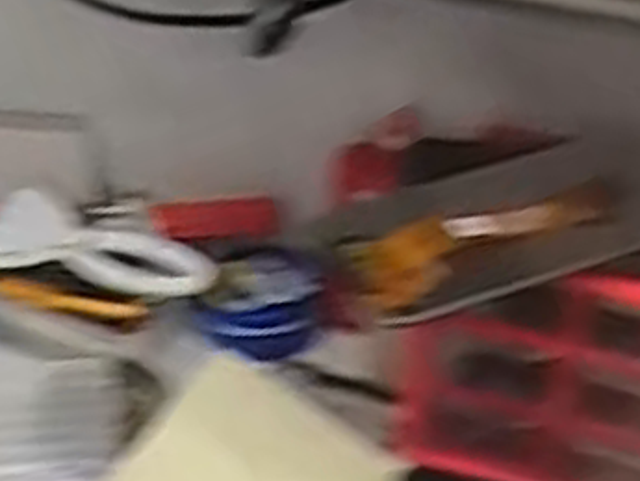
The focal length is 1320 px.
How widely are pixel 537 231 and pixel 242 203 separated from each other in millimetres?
187

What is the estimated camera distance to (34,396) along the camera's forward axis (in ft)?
1.864

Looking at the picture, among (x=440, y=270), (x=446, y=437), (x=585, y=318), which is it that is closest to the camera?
(x=440, y=270)

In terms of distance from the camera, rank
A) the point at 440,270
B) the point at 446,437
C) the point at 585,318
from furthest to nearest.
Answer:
the point at 446,437 > the point at 585,318 > the point at 440,270

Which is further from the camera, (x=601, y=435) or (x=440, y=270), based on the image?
(x=601, y=435)

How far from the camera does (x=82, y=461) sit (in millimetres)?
541

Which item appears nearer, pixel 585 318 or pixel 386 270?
pixel 386 270

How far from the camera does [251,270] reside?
2.115 ft

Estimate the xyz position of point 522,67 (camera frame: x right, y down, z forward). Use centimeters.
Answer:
(8.8, -7.5, 58.7)

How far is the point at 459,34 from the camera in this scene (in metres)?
0.575

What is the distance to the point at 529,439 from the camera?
22.03 inches

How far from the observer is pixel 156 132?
682 mm

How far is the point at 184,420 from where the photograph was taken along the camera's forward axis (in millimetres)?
544

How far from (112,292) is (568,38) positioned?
240mm

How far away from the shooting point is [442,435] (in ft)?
1.898

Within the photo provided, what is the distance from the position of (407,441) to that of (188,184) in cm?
19.0

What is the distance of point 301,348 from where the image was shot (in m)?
0.624

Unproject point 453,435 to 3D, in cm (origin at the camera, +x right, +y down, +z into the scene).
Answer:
(5.8, 8.5, 57.7)

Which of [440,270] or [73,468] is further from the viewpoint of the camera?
[73,468]

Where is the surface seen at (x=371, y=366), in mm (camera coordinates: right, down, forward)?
(24, 60, 626)

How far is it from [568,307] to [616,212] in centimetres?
4.0

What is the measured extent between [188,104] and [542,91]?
0.173 meters

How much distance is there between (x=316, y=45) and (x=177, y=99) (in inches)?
3.45
